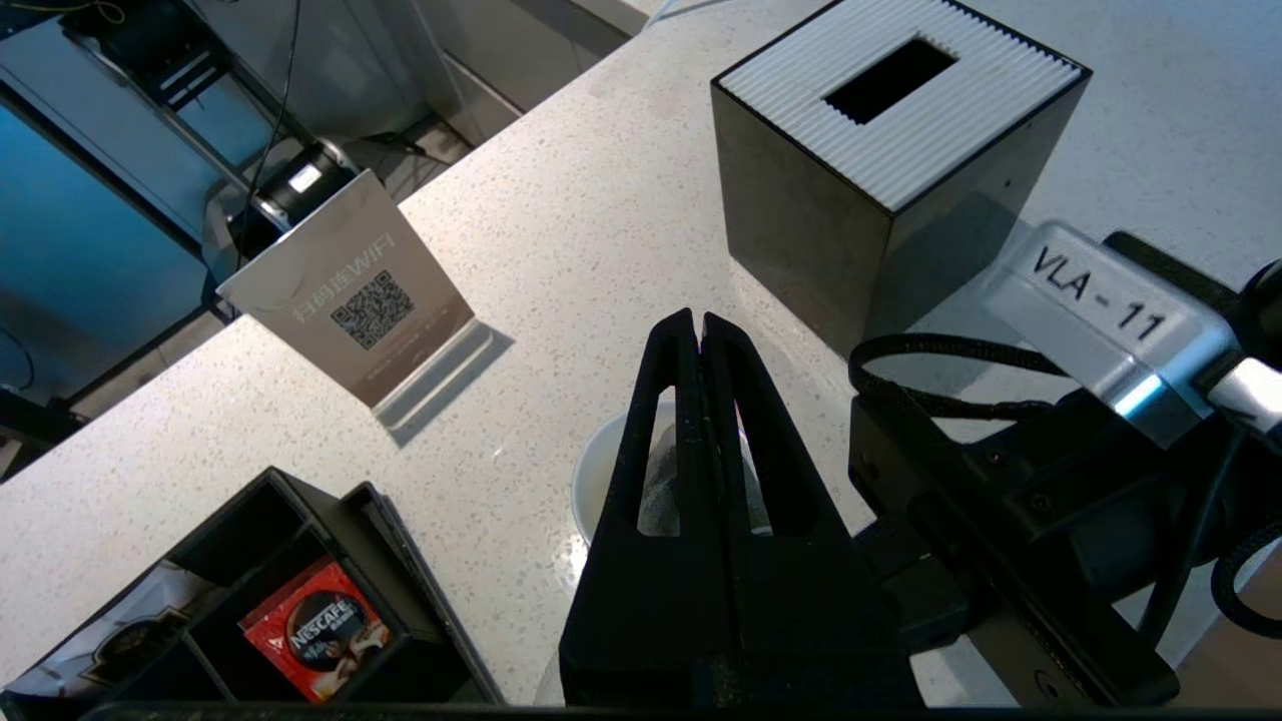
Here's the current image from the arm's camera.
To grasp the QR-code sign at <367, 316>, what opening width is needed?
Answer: 4.2 cm
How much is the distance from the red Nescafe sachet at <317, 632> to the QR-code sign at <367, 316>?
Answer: Somewhere around 18.4 cm.
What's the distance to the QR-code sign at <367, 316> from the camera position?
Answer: Around 40.7 cm.
